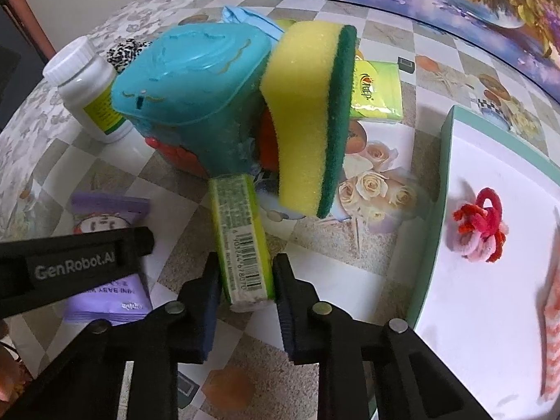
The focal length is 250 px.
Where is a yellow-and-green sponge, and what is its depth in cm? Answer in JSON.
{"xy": [311, 117], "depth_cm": 8.9}
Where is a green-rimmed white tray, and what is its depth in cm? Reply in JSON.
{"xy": [433, 215], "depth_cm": 12.9}
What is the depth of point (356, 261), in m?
0.137
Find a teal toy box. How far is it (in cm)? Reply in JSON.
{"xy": [190, 88], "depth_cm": 10.5}
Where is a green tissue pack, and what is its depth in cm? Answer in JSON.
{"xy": [240, 236], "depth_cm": 10.9}
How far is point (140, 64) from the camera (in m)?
0.124
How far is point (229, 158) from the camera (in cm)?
14.1
